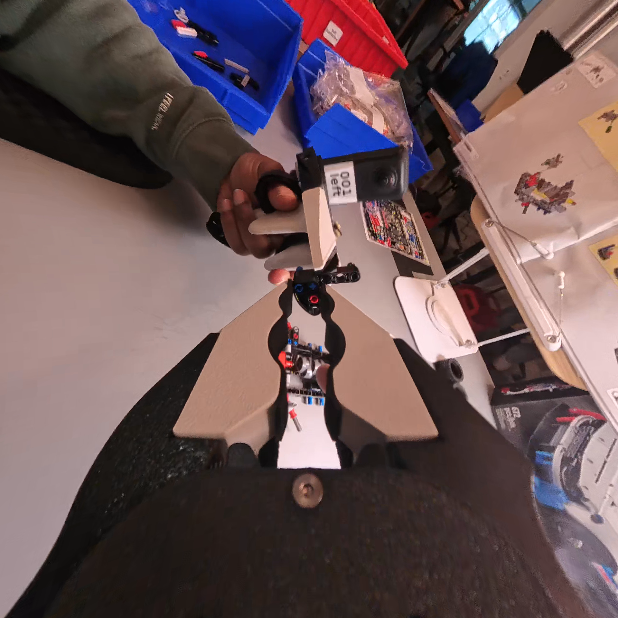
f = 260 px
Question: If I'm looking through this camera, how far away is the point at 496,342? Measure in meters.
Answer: Approximately 1.989 m.

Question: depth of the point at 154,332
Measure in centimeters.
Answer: Approximately 23.6 cm.

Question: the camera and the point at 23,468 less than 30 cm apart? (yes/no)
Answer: Yes.

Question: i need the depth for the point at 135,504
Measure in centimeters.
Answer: Approximately 5.1 cm.

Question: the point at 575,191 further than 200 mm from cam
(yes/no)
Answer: Yes.

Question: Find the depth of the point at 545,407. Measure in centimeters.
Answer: Approximately 43.1 cm.

